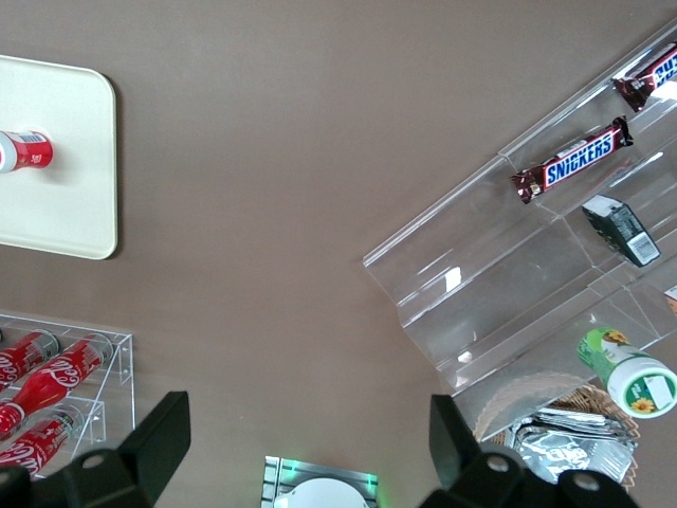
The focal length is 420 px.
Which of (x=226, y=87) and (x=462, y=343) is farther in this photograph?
(x=462, y=343)

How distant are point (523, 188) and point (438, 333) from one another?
0.239m

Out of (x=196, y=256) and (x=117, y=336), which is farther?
(x=117, y=336)

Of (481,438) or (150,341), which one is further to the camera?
(150,341)

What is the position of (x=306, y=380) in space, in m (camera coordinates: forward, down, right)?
(0.666, 0.206, -0.062)

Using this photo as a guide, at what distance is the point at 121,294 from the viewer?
644 millimetres

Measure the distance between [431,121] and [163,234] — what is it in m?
0.404

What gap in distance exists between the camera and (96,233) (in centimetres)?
61.3

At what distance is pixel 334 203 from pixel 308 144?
0.283 feet

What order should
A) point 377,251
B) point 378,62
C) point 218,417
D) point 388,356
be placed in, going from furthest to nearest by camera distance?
point 218,417 > point 388,356 > point 377,251 > point 378,62

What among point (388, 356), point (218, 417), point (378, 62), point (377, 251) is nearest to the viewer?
point (378, 62)

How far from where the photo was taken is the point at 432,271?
0.589 m

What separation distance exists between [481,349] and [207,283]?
1.359ft

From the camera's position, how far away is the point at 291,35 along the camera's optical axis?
514mm

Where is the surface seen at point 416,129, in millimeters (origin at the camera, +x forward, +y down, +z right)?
(538, -156, 91)

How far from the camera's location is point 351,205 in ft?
1.882

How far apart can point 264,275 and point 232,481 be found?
1.330 feet

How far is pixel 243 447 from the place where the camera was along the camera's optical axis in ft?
2.368

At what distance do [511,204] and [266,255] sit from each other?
344mm

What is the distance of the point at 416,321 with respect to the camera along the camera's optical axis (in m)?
0.614

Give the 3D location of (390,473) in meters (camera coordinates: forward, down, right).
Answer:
(0.719, 0.380, 0.078)

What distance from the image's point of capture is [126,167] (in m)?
0.580

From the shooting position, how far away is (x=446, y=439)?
0.378 feet
